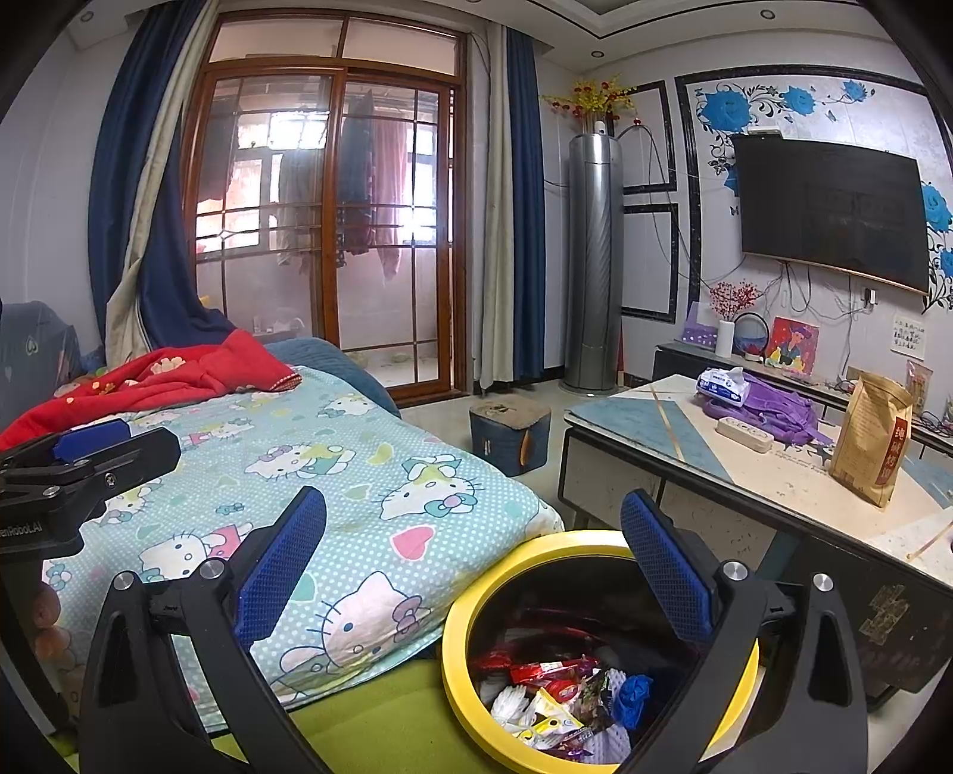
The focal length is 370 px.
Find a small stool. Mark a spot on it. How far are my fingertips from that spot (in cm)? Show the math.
Where the fingertips would meet: at (476, 492), depth ~ 12.9 cm
Small stool: at (511, 425), depth ~ 134.8 cm
Forward = object depth - fingertip depth = 134.8 - 12.9 = 121.9 cm
Right of the fingertips ~ 13.8 cm
Down from the fingertips ~ 9.1 cm
Distance = sqrt(forward**2 + right**2 + down**2) = sqrt(121.9**2 + 13.8**2 + 9.1**2) = 123.0 cm
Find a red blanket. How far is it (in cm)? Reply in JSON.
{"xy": [190, 374], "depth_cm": 56.1}
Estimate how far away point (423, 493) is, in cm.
33.4
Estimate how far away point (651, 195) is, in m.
2.014
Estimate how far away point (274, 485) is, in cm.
33.6
